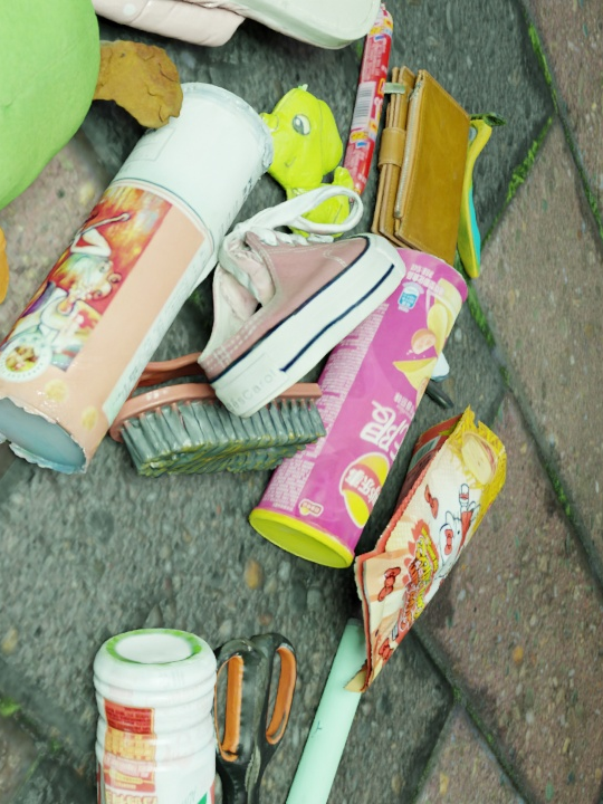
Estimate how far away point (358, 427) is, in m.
0.647
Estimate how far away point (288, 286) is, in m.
0.556
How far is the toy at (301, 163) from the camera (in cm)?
67.5
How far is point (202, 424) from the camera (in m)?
0.566
